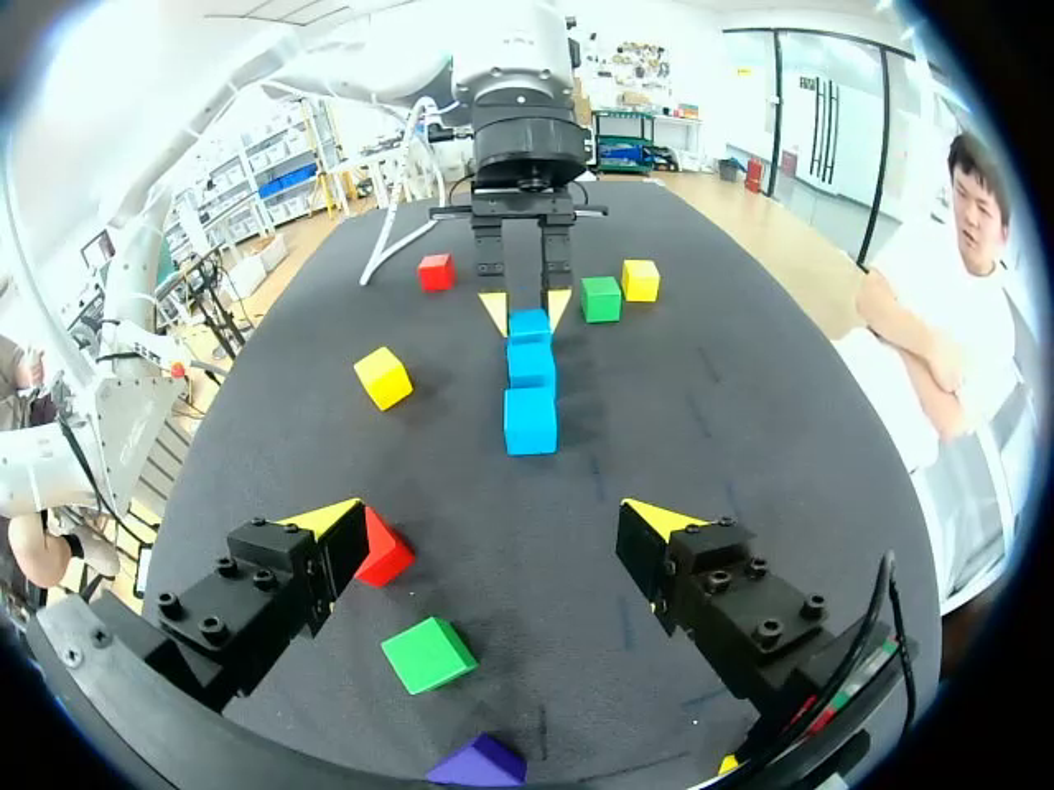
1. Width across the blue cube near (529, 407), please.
2.9 cm
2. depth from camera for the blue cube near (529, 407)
20.4 cm
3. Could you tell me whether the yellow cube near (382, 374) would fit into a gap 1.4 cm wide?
No
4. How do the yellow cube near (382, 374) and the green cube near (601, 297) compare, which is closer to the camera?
The yellow cube
